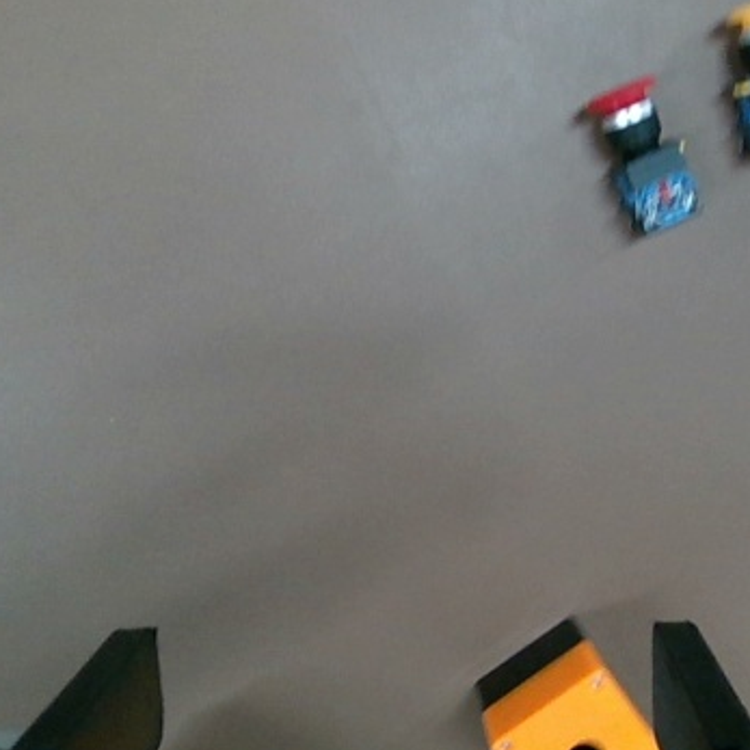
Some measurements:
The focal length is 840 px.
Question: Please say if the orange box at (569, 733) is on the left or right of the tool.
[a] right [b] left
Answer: [a]

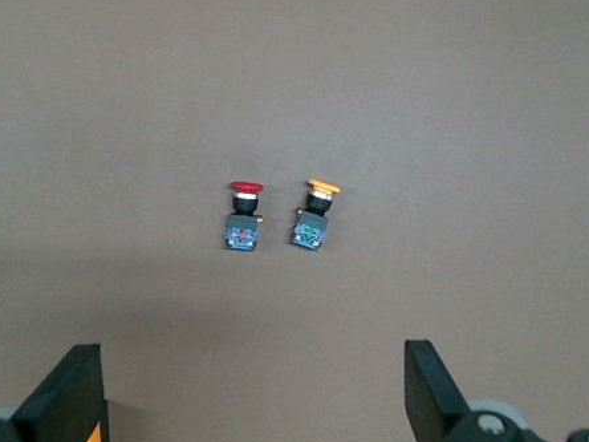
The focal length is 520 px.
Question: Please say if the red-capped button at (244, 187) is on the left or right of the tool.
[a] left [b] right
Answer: [a]

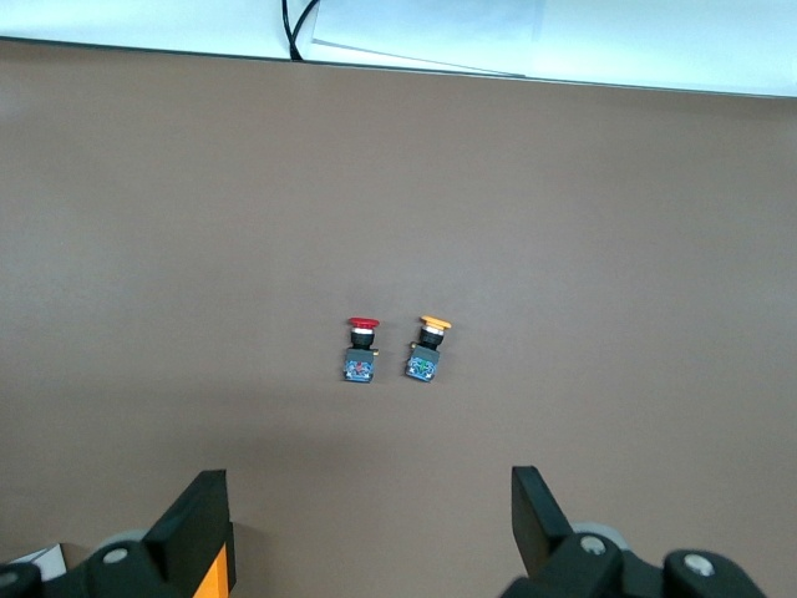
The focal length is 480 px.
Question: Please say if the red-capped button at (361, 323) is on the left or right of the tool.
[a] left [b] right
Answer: [a]

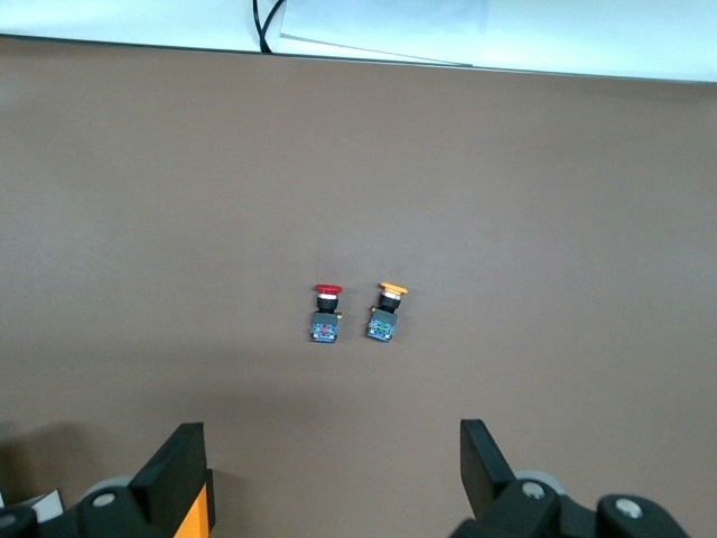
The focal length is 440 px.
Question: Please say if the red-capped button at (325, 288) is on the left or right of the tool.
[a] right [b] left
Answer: [b]

